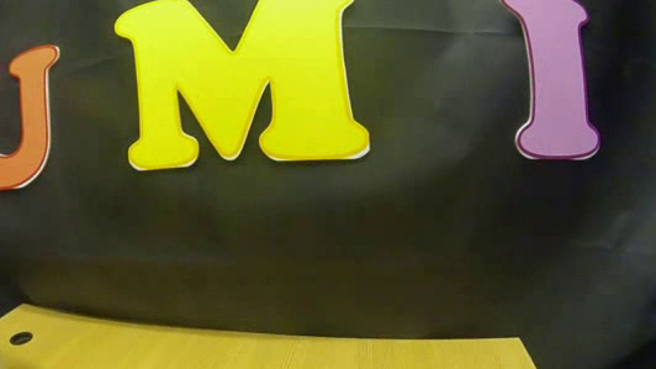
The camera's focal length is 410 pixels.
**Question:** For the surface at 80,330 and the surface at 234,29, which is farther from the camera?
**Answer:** The surface at 80,330

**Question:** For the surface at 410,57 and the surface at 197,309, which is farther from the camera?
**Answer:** The surface at 197,309

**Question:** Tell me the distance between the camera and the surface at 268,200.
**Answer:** 559 mm

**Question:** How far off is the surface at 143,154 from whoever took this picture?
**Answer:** 553 mm

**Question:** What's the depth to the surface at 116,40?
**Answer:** 534 mm

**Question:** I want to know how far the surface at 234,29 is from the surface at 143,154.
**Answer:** 255 mm

